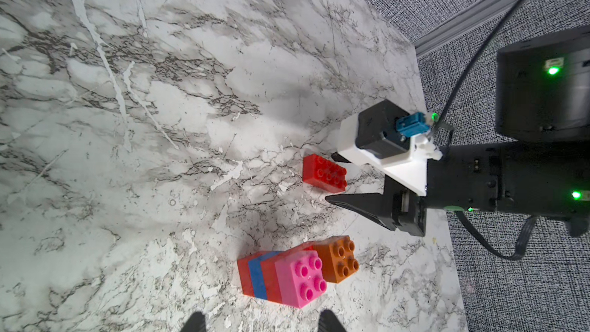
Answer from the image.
Question: By how much should the gripper move forward to bring its tips level with the pink brick? In millimetres, please. Roughly is fine. Just the number.
Answer: 72

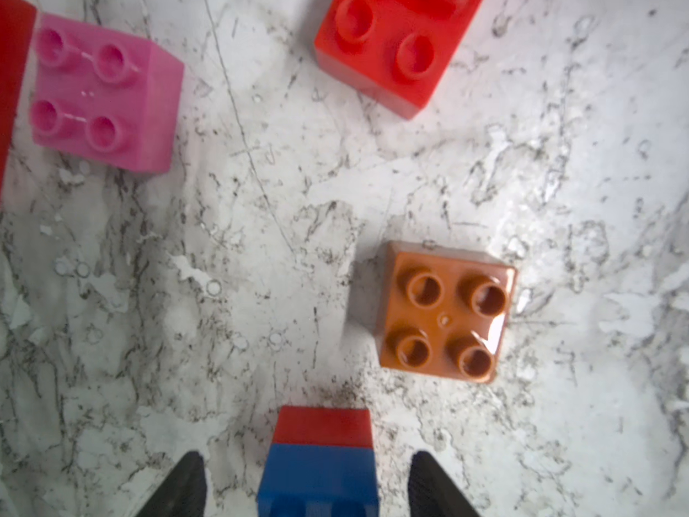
Question: By how much should the gripper move forward to bring its tips level with the orange brick at column 448, row 288? In millimetres, please. Roughly is fine. Just the number.
Answer: 20

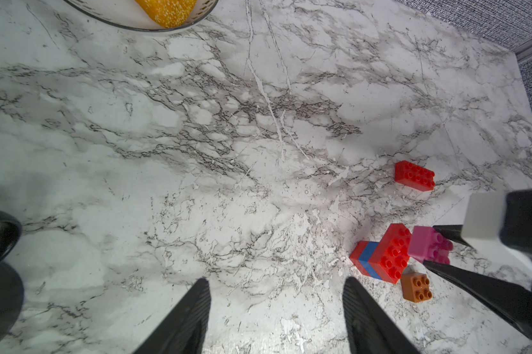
Question: By how much should the gripper move forward to bring its tips level with the pink brick at column 430, row 246? In millimetres, please. Roughly is fine. Just the number.
Answer: 85

